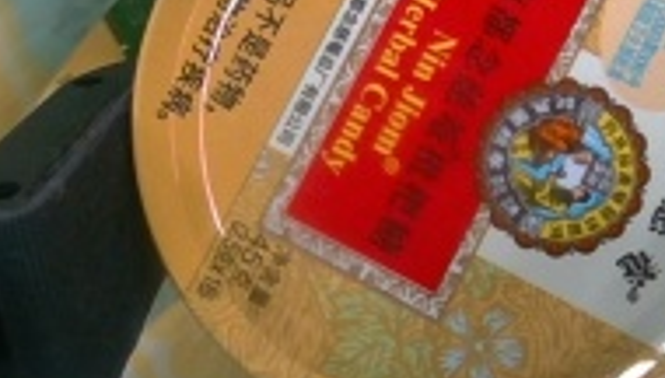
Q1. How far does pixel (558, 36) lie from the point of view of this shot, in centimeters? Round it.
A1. Estimated at 8 centimeters.

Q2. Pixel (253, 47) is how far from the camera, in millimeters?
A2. Roughly 77 millimeters from the viewpoint.

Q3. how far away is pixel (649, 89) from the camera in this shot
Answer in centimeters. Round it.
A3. Around 7 centimeters.

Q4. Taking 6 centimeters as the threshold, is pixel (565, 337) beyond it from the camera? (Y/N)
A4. Y.

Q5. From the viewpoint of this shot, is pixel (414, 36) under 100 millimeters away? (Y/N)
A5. Y.

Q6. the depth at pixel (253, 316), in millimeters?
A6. Estimated at 77 millimeters.

